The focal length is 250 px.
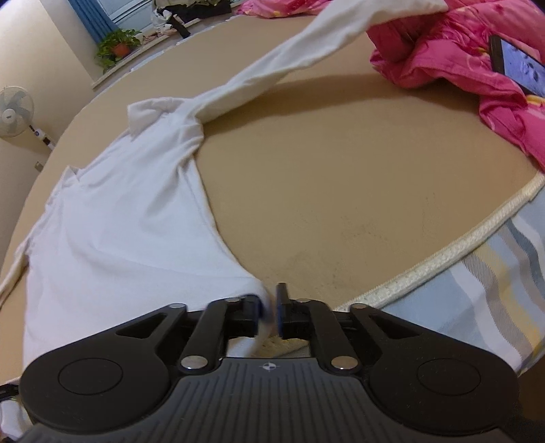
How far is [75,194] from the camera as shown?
16.06 inches

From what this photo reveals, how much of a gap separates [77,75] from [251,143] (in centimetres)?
217.6

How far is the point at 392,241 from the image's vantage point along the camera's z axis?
7.69 inches

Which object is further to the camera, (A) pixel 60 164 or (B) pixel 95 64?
(B) pixel 95 64

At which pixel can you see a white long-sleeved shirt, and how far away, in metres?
[112, 218], 0.311 metres

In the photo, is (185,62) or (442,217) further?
(185,62)

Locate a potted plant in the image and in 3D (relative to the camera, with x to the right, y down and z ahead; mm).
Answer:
(117, 45), at (-1357, -1635, 1491)

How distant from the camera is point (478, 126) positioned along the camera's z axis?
227 millimetres

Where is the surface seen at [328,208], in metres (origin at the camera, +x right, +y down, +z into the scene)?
(0.053, -0.020, 0.231)

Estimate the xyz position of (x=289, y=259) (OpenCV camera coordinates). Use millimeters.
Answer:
(15, 24, 216)

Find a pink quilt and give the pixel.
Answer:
[477, 68]

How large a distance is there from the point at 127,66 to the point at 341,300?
224.3 centimetres

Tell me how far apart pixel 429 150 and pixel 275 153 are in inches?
7.06

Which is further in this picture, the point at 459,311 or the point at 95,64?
the point at 95,64

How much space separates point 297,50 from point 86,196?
0.43m

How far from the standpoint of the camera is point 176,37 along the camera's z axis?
1442 mm

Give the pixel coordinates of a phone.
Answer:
(518,65)

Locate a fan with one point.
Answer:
[15,108]

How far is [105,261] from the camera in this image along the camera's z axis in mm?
270

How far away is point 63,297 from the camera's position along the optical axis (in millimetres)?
264

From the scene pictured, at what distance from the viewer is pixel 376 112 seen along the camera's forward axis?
0.29 m

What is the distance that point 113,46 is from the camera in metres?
1.48

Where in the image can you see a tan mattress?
(340, 177)
